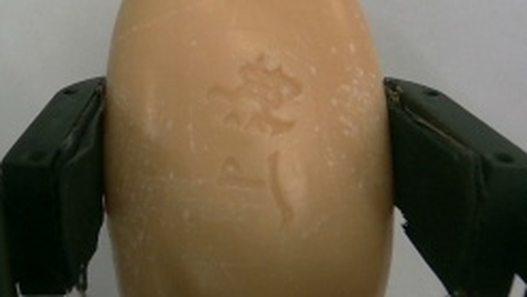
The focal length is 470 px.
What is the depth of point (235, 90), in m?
0.079
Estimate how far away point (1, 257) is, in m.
0.057
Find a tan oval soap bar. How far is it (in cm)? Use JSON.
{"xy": [248, 180], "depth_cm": 7.5}
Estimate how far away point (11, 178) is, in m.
0.068
